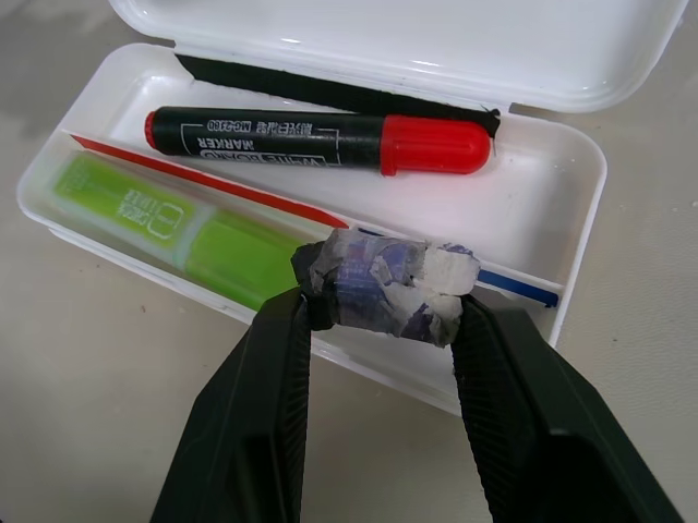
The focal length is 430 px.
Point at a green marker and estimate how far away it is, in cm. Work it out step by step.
Pixel: (226, 251)
Endpoints: (164, 260), (191, 197)
Span in the image = √((191 - 164)² + (260 - 197)²) = 69 px
Actual span ≈ 2.4 cm
Depth = focal length × actual span / span in the image = 430 × 2.4 / 69 = 15.0 cm
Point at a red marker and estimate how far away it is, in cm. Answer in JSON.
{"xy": [390, 144], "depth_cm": 13.6}
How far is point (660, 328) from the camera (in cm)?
12.0
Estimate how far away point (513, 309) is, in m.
0.079
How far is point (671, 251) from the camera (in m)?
0.126
